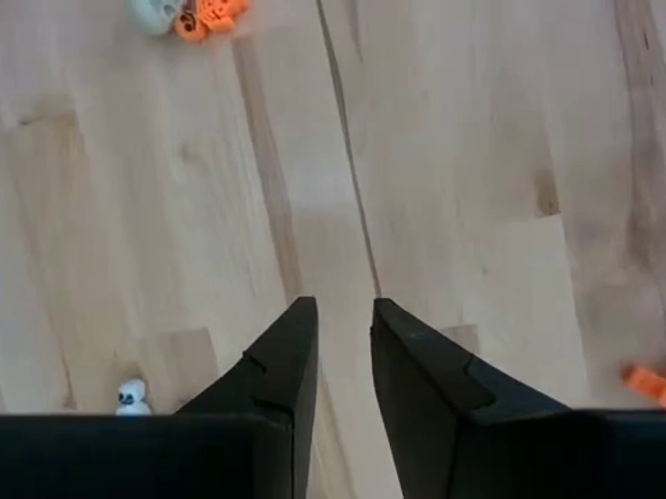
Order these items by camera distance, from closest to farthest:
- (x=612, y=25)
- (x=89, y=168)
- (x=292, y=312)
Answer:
(x=292, y=312) < (x=612, y=25) < (x=89, y=168)

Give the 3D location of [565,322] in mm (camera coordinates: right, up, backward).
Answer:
(106, -33, -211)

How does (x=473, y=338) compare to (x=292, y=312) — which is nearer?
(x=292, y=312)

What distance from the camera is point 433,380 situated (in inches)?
2.74

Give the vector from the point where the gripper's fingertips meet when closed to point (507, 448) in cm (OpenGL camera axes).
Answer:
(1.5, -0.4, 5.8)

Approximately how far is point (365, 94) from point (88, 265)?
6.57 inches

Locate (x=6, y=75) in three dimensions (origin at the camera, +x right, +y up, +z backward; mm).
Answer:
(-170, 91, -224)

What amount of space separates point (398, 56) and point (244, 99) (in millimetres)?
74

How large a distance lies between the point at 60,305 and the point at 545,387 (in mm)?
251

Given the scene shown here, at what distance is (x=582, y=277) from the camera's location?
8.19 inches

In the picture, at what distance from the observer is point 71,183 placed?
227 millimetres

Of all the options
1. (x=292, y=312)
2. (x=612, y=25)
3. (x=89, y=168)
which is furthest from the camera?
(x=89, y=168)

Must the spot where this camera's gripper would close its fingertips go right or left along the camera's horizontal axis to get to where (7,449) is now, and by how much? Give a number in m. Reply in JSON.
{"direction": "left", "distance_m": 0.029}

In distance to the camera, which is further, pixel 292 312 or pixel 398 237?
pixel 398 237

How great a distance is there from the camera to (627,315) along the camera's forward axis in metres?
0.208

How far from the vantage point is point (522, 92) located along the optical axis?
20.1 cm

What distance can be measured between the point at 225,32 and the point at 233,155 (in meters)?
0.058

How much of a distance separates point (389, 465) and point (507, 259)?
0.117 meters

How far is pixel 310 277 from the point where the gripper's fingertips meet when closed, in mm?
112

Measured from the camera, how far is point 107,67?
218 millimetres

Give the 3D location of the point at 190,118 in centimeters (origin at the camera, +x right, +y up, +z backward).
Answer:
(-7.0, 6.4, -21.7)

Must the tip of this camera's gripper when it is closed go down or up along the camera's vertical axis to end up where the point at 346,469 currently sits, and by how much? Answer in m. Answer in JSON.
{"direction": "down", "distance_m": 0.094}

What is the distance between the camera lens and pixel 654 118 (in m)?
0.197

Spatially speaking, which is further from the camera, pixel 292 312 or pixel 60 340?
pixel 60 340

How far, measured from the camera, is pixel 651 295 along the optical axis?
0.676 feet

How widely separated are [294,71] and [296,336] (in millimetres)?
161

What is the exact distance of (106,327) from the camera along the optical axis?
0.235 meters
